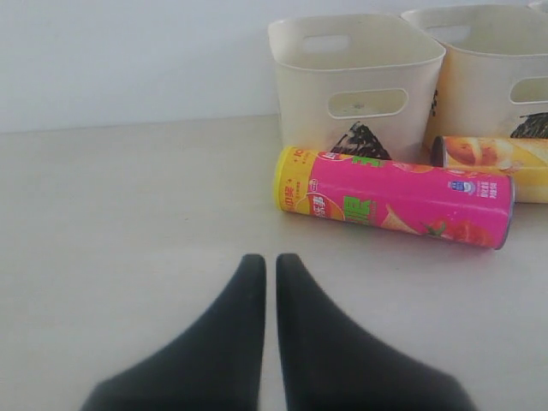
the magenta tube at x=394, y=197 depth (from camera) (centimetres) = 38.0
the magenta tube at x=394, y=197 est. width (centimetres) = 6.2
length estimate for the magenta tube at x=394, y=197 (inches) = 8.2
